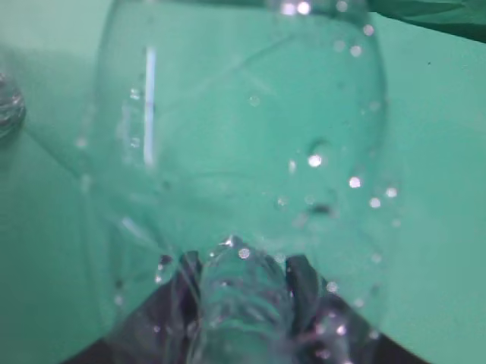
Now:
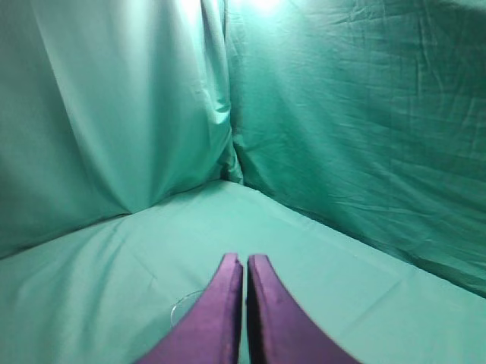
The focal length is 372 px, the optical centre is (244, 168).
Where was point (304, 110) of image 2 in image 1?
out of view
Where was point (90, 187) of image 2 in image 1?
out of view
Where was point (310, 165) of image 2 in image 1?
out of view
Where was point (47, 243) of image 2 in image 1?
out of view
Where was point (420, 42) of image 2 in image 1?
out of view
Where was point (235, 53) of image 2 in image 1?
out of view
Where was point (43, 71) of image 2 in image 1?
out of view
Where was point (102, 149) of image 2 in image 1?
out of view
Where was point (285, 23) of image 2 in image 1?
out of view
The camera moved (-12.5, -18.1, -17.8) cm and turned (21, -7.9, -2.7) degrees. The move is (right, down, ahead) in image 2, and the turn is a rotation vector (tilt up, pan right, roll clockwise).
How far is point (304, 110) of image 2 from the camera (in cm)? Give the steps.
Match in image 1: out of view, so can't triangulate
Depth by eye ~ 77.2 cm
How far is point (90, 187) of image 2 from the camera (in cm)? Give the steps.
Match in image 1: out of view, so can't triangulate
Depth by eye ~ 81.2 cm
